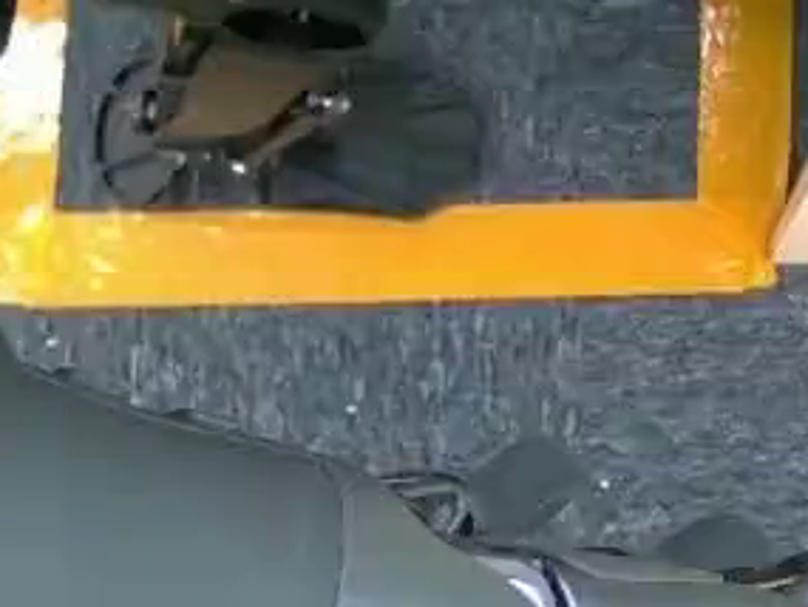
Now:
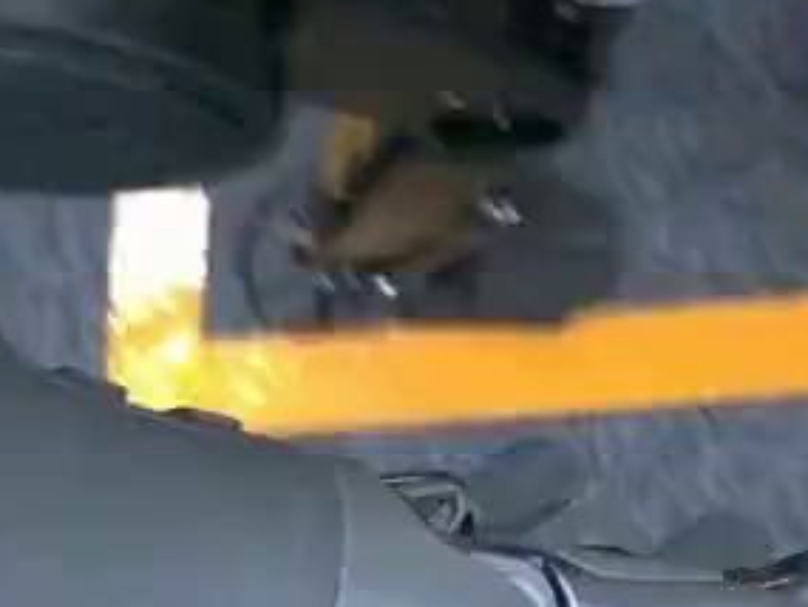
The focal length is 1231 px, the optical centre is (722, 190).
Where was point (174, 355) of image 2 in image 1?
[26, 223]
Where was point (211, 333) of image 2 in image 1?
[64, 203]
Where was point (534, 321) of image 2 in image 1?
[394, 211]
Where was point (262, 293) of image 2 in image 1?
[115, 166]
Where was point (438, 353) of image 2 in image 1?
[295, 235]
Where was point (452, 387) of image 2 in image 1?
[308, 270]
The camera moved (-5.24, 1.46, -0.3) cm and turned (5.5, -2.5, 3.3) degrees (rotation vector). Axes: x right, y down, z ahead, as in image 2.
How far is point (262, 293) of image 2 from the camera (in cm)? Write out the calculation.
Match in image 1: (115, 166)
Lens distortion: small
Corrected for the turn = (115, 166) rotated by (-5.5, 2.5, -3.3) degrees = (181, 317)
Shift in x = 181 - 262 = -81 px
Pixels from centre = 181 - 722 = -541 px
Depth = (focal length × move right - pixels from centre × move ahead) / shift = (1231 × (-5.24) - (-541) × (-0.3)) / (-81) = (-6450.44 - 162.3) / (-81) = -6612.74 / (-81) = 81.6 cm
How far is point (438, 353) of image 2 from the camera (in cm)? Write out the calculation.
Match in image 1: (295, 235)
Lens distortion: small
Corrected for the turn = (295, 235) rotated by (-5.5, 2.5, -3.3) degrees = (357, 376)
Shift in x = 357 - 438 = -81 px
Pixels from centre = 357 - 722 = -365 px
Depth = (focal length × move right - pixels from centre × move ahead) / shift = (1231 × (-5.24) - (-365) × (-0.3)) / (-81) = (-6450.44 - 109.5) / (-81) = -6559.94 / (-81) = 81.0 cm
